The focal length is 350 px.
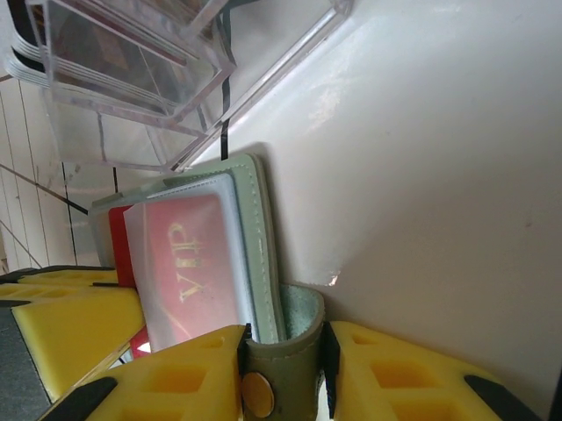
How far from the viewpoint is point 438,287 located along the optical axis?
7.5cm

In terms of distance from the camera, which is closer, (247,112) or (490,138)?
(490,138)

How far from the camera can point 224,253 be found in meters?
0.114

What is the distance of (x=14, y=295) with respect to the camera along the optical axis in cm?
13.0

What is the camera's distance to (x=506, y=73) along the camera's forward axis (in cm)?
6.0

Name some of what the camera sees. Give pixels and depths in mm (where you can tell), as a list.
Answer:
- clear plastic box (133,71)
- card holder (264,228): 104 mm
- red card (185,264): 126 mm

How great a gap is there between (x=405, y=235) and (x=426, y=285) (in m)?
0.012

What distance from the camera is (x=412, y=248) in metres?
0.078

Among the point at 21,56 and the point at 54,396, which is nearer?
the point at 21,56

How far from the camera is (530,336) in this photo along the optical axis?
6.5cm

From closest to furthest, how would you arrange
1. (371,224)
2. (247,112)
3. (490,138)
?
(490,138)
(371,224)
(247,112)

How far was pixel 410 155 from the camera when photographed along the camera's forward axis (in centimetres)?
7.5

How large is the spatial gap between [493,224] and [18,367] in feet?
0.485

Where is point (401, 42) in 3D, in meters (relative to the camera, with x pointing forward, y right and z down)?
(0.072, 0.025, -0.036)

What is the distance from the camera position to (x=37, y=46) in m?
0.076

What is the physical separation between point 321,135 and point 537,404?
7.3 centimetres

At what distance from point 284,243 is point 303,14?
6.2 cm

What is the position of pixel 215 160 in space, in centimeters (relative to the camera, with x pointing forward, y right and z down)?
(12.3, -2.3, -1.9)
